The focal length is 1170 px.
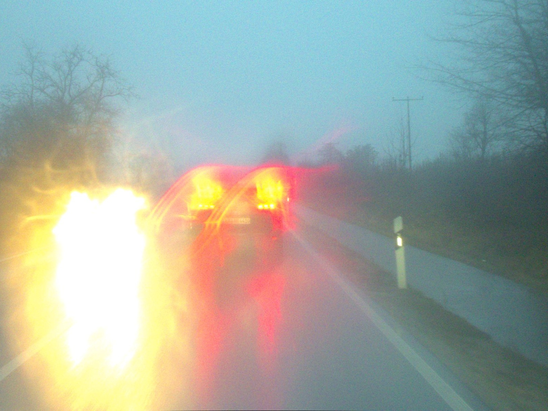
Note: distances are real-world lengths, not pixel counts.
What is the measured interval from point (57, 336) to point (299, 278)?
9.46m

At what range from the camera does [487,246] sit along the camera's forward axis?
2945 centimetres

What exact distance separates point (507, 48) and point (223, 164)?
944 inches

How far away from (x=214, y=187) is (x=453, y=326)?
28.1 feet

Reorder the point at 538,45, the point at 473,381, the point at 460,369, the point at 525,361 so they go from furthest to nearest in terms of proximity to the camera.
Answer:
the point at 538,45
the point at 525,361
the point at 460,369
the point at 473,381

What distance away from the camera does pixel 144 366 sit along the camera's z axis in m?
9.73

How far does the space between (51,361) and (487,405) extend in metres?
3.89

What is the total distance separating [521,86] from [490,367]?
3279cm

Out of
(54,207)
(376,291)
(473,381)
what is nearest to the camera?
(473,381)

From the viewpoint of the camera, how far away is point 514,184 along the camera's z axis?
187 ft

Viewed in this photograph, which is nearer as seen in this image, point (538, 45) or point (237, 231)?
point (237, 231)

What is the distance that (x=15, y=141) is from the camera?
5017 cm

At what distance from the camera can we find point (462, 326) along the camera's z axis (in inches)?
512

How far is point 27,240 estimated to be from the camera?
4619cm

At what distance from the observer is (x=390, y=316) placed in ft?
44.3

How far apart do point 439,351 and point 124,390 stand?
3700 millimetres

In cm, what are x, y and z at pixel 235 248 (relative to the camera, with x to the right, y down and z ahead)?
(-69, 76, 2087)

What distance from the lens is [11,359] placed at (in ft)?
31.3

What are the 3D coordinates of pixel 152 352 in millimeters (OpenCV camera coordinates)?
(-1111, 1337, 10717)

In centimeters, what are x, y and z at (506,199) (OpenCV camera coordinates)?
(1135, -30, 5747)

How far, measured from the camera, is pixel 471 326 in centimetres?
1329

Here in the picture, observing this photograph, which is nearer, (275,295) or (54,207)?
(275,295)

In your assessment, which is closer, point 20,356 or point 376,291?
point 20,356
